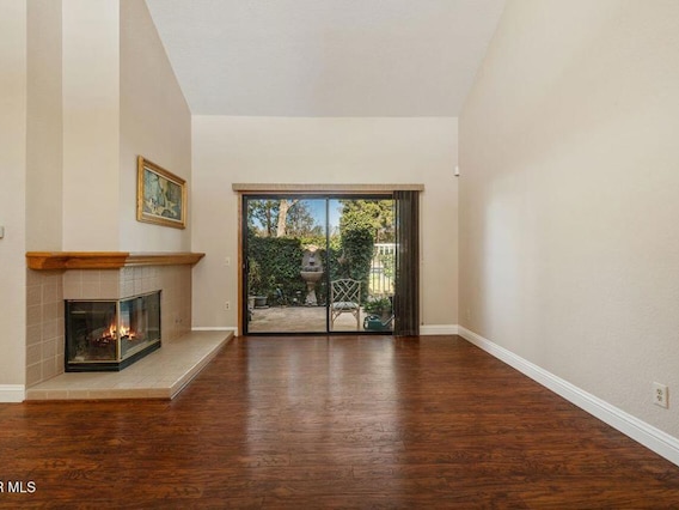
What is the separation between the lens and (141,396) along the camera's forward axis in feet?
9.22

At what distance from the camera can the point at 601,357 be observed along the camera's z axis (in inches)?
98.4

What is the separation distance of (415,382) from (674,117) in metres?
2.62

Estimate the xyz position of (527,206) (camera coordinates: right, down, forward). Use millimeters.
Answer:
(1821, -470, 3364)

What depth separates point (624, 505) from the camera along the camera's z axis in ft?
5.48

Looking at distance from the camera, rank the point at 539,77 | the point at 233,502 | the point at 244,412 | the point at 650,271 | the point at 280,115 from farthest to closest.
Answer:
the point at 280,115, the point at 539,77, the point at 244,412, the point at 650,271, the point at 233,502

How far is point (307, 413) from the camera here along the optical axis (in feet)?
8.50

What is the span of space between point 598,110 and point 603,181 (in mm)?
517

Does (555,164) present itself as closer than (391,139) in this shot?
Yes

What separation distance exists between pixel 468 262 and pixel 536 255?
1.57 metres

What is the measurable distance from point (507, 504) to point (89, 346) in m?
3.55

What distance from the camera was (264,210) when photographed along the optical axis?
16.8 feet

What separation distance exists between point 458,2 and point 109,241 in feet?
14.0

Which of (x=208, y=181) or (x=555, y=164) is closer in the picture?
(x=555, y=164)

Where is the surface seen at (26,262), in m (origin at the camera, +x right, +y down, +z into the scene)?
(-2.50, 0.06, 2.70)

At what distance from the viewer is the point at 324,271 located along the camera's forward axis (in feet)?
16.8

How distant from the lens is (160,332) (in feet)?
13.3

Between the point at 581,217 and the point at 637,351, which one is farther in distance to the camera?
the point at 581,217

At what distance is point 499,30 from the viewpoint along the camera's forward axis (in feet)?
12.7

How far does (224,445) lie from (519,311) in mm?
2965

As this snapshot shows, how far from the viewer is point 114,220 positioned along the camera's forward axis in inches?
122

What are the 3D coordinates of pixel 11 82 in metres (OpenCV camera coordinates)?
(-2.58, -1.36, 2.65)

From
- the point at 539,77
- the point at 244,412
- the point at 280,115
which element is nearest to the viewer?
the point at 244,412
